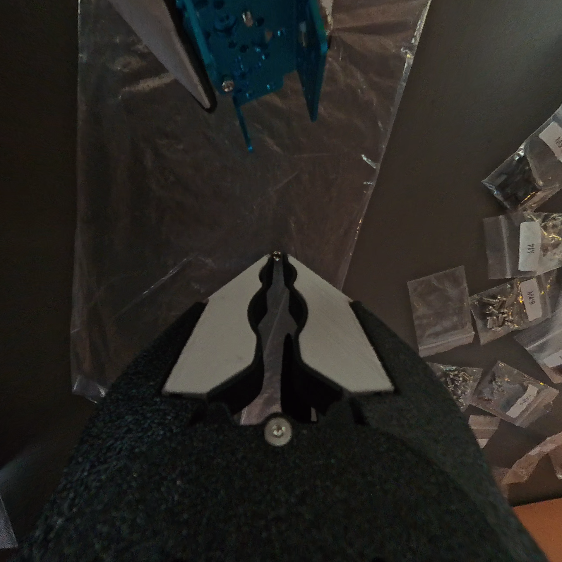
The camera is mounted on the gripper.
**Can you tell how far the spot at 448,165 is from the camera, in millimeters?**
145mm

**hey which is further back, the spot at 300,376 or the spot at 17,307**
The spot at 17,307

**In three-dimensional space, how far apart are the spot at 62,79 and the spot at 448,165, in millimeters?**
227mm

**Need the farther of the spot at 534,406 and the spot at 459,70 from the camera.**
The spot at 534,406

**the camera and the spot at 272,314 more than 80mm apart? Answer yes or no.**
Yes

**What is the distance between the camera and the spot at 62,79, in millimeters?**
130mm

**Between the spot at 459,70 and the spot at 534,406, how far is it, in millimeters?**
245mm

